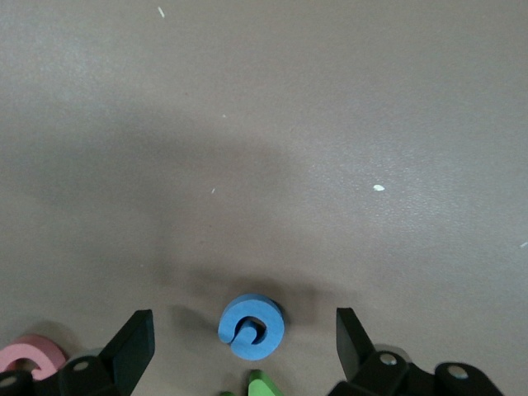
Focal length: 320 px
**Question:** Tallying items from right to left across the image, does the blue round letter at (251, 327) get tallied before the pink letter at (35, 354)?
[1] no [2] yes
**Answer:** [2]

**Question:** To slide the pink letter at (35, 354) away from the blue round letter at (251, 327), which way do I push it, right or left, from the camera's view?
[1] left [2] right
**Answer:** [1]

